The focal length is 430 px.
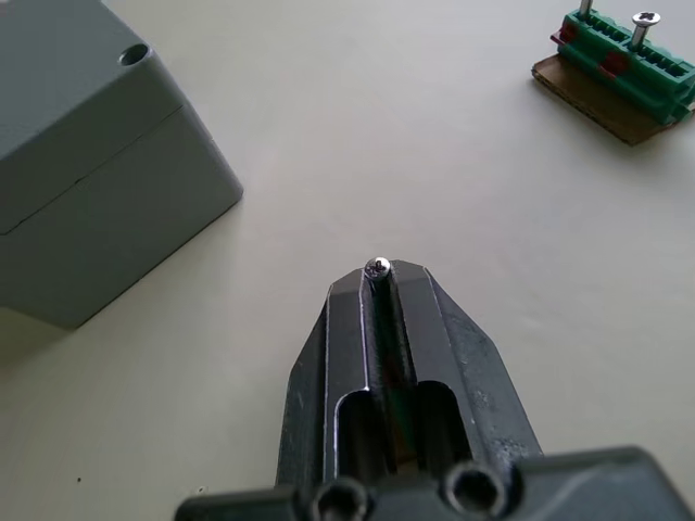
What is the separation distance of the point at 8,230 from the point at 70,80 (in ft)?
0.12

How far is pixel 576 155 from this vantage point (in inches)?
5.03

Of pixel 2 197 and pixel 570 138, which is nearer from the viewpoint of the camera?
pixel 2 197

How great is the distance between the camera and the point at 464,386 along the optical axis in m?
0.06

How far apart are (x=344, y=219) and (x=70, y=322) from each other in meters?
0.09

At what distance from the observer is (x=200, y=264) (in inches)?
5.24

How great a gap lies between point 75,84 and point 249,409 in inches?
3.36

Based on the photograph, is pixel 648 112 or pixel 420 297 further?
pixel 648 112

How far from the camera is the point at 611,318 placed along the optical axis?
0.336ft

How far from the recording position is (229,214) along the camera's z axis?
0.14 m

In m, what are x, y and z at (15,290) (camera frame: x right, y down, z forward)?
(-0.084, 0.008, 0.106)

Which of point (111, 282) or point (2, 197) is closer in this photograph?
point (2, 197)

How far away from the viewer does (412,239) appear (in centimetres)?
12.1

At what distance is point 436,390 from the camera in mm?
63

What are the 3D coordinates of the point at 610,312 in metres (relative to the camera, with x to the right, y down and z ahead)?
(0.064, 0.013, 0.103)

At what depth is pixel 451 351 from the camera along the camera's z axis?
67 millimetres

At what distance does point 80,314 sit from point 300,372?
9.2 cm
